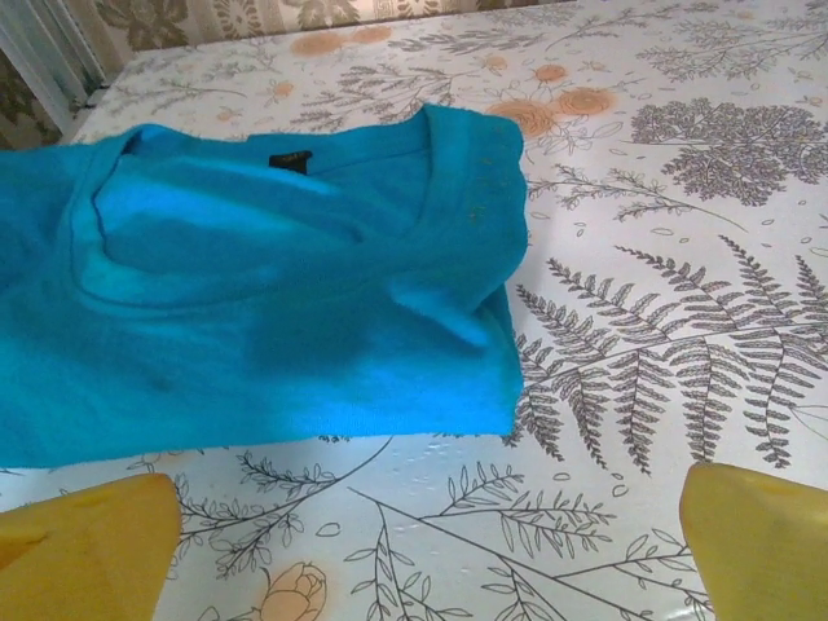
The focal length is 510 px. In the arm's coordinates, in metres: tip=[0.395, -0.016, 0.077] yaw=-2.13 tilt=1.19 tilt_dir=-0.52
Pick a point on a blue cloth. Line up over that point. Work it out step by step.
Blue cloth: at (202, 296)
Going straight down, the gripper lands at: (447, 581)
Offset right in the picture ≈ -0.073 m
Offset up in the picture ≈ 0.073 m
Picture right, in the arm's axes = (cos(yaw), sin(yaw)) = (cos(-2.13), sin(-2.13)) = (-0.531, -0.848)
Picture up, in the arm's axes = (-sin(yaw), cos(yaw)) = (0.848, -0.531)
Move = offset right · picture right + offset up · picture up = -0.073 · (-0.531, -0.848) + 0.073 · (0.848, -0.531) = (0.101, 0.023) m
Goal = tip + move = (0.395, -0.016) + (0.101, 0.023) = (0.496, 0.007) m
Length of the move = √(0.101² + 0.023²) = 0.104 m
Lined up before the move (within 0.02 m)? 0.104 ≥ 0.02, so no
